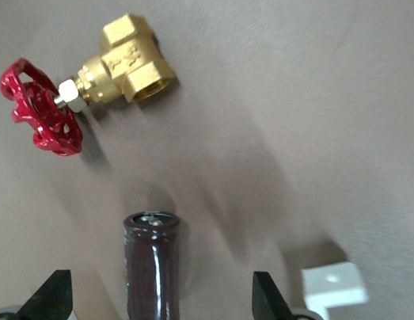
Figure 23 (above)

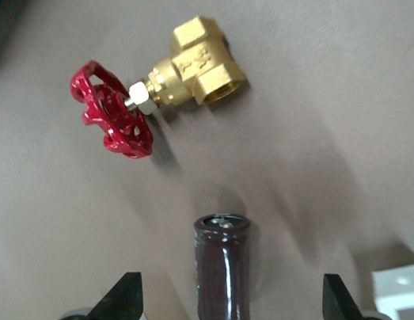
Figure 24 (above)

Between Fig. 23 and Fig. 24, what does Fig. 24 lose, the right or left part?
right
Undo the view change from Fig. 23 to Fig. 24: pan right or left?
right
